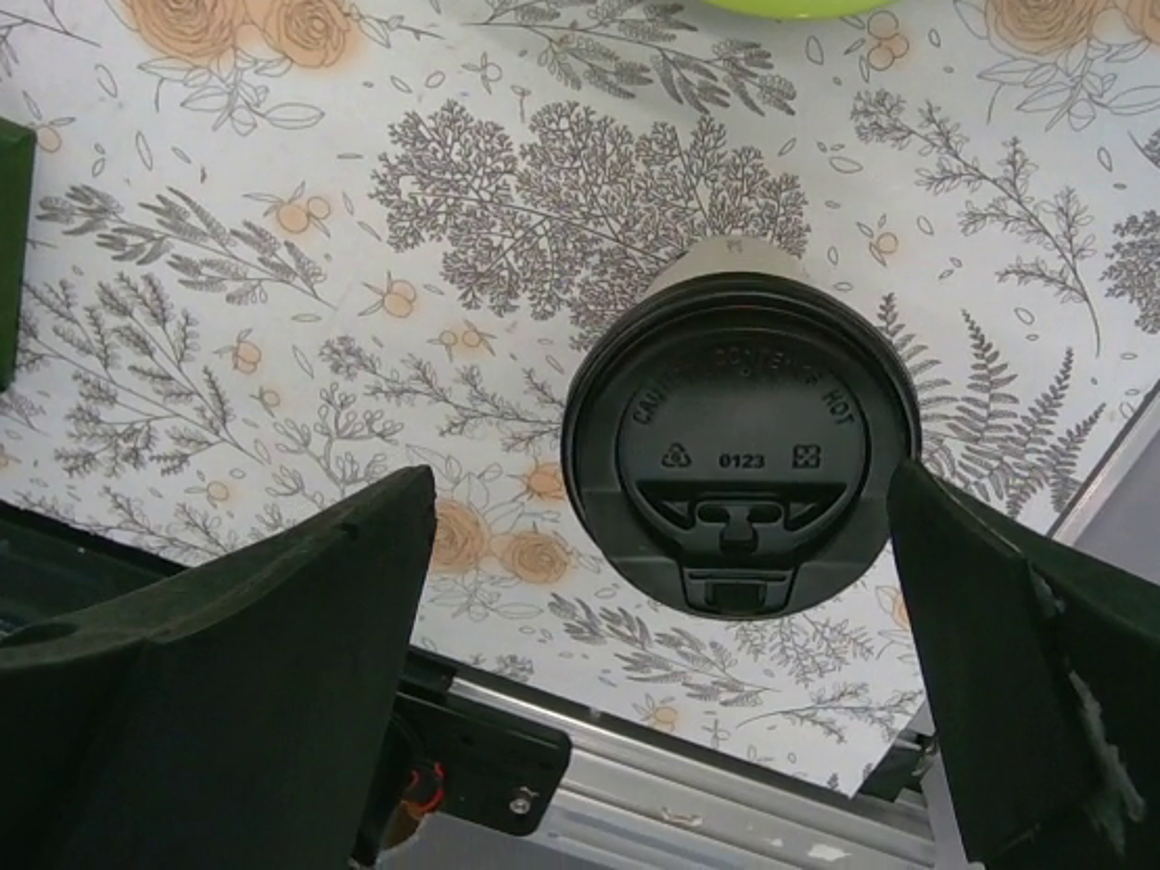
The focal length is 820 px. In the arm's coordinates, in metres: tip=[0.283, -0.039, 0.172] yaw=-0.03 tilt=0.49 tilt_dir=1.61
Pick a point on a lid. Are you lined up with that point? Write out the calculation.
Lid: pixel (740, 429)
Where the gripper would land: (671, 388)
Error right in the image ~ 0.016 m
Error up in the image ~ -0.011 m
Image right, in the arm's axes = (cos(yaw), sin(yaw)) = (cos(-0.03), sin(-0.03)) = (1.000, -0.030)
Image up, in the arm's axes = (-sin(yaw), cos(yaw)) = (0.030, 1.000)
Move = error right * image right + error up * image up = 0.016 * (1.000, -0.030) + (-0.011) * (0.030, 1.000) = (0.016, -0.011) m
Target = tip + move = (0.283, -0.039) + (0.016, -0.011) = (0.299, -0.050) m
Length of the move = sqrt(0.016**2 + (-0.011)**2) = 0.019 m
Lined up (within 0.02 m)? 0.019 < 0.02, so yes
